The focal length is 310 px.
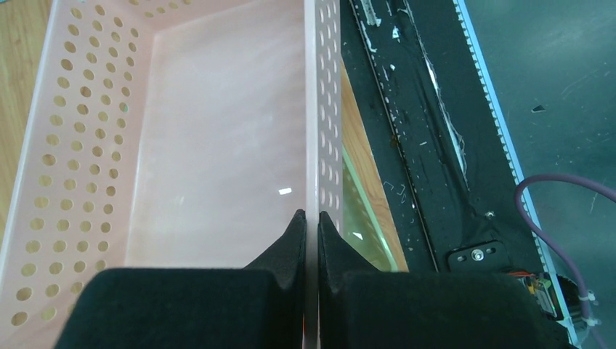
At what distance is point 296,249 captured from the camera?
0.097 meters

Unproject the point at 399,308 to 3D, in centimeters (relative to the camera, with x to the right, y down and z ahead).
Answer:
(0.9, 1.3, 3.2)

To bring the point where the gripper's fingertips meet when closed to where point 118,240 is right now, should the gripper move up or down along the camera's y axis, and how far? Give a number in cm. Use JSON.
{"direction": "down", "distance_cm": 3.3}

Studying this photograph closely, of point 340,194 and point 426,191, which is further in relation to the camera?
point 426,191

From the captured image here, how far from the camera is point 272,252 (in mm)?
93

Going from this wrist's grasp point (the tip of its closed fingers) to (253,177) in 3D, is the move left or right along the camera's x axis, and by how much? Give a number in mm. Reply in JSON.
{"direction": "left", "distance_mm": 45}

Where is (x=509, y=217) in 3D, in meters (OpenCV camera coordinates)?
(0.237, 0.048, 0.376)

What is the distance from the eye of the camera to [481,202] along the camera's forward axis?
1.249ft

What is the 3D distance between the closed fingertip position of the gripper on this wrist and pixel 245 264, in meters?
0.098

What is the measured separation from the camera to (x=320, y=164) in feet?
0.486

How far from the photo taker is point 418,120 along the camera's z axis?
1.292 feet

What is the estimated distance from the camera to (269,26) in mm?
261

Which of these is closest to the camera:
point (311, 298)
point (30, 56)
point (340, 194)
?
point (311, 298)

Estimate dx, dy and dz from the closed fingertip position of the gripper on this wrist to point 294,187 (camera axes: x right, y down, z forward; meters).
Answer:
(-0.013, -0.011, 0.073)

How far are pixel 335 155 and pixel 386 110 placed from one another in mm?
251

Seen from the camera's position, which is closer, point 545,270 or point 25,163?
point 25,163

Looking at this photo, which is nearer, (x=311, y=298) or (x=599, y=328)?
(x=311, y=298)

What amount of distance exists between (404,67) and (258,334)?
41.3 centimetres

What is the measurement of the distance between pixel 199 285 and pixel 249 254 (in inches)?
7.74

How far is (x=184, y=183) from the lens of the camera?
0.257m

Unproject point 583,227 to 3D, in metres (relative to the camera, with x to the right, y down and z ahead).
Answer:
(0.321, 0.059, 0.368)

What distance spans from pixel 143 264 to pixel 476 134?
38.4 centimetres

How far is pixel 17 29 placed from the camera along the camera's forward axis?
457 mm

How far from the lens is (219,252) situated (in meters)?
0.232

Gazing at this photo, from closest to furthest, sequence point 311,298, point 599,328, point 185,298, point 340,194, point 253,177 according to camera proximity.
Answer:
point 185,298
point 311,298
point 340,194
point 253,177
point 599,328

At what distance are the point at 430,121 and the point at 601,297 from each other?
0.937 ft

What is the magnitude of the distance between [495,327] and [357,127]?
1.251 ft
